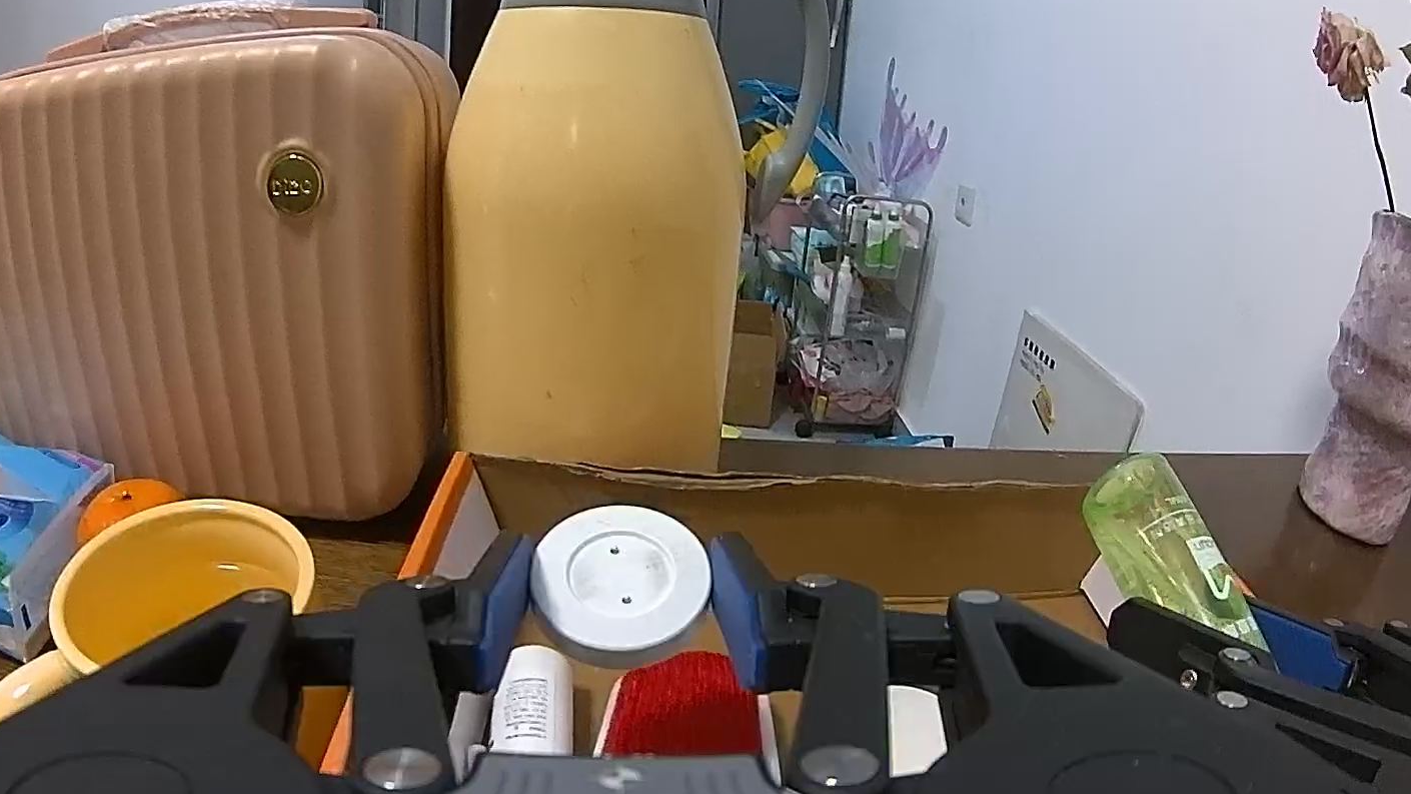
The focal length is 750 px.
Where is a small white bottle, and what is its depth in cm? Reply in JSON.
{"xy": [532, 701], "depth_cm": 23.2}
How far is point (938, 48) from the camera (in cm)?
175.2
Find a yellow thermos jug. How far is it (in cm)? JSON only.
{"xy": [592, 220], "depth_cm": 28.9}
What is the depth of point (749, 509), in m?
0.308
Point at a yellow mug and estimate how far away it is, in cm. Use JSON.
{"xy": [177, 591], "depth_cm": 23.4}
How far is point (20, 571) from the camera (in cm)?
22.3
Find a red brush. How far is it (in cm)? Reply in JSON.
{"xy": [682, 706], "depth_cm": 22.3}
